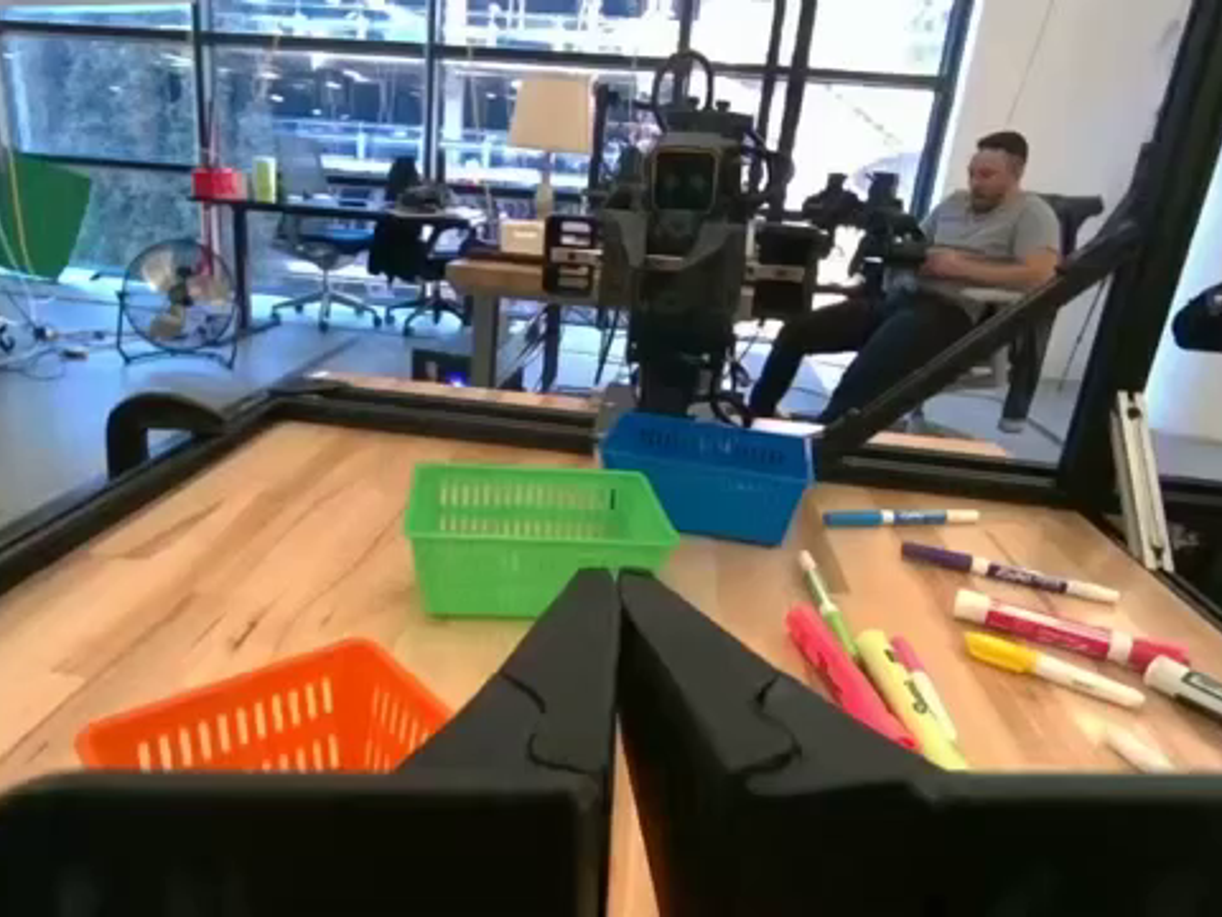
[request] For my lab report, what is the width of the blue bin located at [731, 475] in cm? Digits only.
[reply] 13.8
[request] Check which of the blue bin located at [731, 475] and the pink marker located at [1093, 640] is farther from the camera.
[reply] blue bin
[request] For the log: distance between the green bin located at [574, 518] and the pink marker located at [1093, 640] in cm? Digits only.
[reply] 31.4
